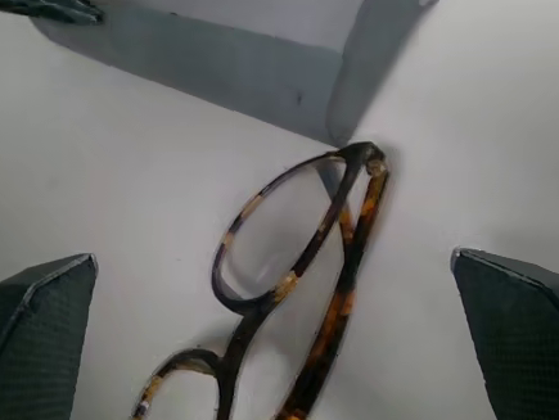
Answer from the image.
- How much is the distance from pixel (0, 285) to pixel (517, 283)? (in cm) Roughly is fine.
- 8 centimeters
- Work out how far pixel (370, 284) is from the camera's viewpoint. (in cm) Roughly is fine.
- 14 centimeters
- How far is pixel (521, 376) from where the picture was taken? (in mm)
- 82 millimeters
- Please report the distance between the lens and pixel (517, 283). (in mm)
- 84 millimeters
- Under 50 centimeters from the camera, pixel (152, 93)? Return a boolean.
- True
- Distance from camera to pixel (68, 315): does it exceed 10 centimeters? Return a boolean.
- False
